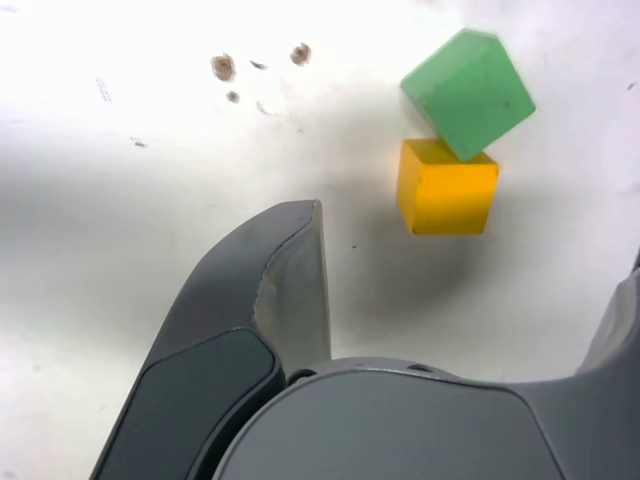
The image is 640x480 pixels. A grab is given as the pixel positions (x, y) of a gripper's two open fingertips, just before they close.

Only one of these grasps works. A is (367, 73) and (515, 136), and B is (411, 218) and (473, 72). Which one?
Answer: A

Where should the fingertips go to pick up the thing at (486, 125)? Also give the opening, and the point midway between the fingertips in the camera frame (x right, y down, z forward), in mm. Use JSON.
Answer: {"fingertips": [[362, 158], [515, 146]], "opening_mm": 85, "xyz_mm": [67, -48, 214]}

